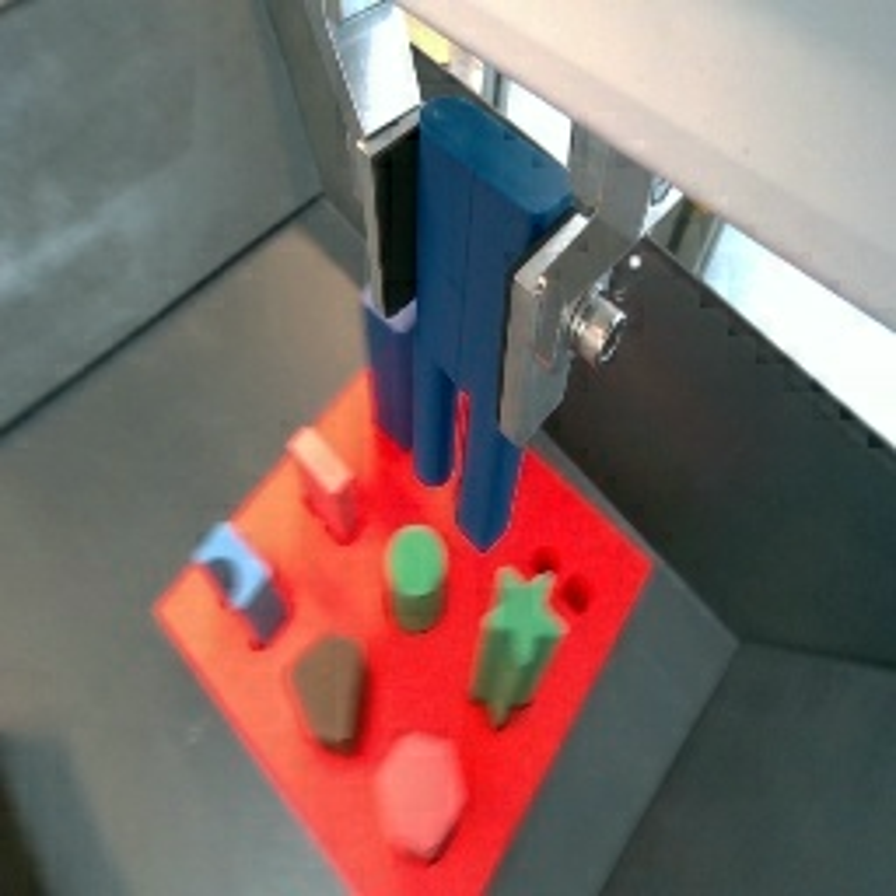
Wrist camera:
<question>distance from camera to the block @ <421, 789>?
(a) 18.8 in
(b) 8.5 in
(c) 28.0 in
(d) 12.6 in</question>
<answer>b</answer>
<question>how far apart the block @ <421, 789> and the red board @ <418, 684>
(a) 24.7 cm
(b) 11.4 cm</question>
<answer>b</answer>
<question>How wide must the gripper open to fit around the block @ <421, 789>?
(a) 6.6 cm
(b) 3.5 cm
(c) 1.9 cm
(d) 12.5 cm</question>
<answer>b</answer>
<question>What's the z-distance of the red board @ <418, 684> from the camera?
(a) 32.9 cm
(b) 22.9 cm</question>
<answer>a</answer>
